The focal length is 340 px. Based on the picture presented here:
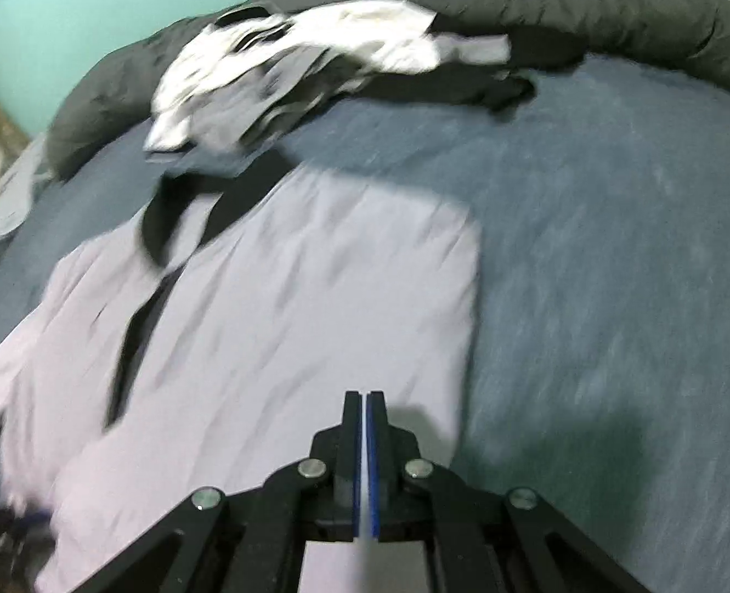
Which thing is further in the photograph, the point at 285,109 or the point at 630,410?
the point at 285,109

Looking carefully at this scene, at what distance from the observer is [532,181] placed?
0.24 m

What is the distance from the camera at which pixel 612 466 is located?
12.3cm

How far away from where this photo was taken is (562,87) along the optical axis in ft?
1.02

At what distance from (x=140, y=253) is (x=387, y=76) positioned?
0.36 metres

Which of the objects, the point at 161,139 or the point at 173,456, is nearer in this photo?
the point at 173,456

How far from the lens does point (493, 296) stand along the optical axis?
19.4cm

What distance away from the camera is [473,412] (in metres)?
0.16

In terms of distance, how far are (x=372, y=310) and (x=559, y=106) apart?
327 millimetres

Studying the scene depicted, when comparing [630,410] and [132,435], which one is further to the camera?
[132,435]

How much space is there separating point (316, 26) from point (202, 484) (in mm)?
546

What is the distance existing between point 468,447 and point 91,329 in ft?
1.11

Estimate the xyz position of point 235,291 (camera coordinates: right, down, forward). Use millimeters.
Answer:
(-90, -5, 224)

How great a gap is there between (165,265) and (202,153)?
8.67 inches

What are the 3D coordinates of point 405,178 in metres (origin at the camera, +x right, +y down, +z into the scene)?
(0.033, -0.098, 0.269)

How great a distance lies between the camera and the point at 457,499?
0.210 ft

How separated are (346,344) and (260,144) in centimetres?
30.8

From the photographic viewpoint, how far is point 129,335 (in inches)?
9.23

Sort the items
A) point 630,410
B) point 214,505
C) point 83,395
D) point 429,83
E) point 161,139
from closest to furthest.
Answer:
point 214,505 < point 630,410 < point 83,395 < point 429,83 < point 161,139

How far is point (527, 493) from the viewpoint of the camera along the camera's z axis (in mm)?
64

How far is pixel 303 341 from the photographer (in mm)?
180

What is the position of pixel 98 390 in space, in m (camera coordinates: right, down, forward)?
(-0.231, 0.077, 0.216)

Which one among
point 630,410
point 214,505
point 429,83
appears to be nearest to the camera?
point 214,505
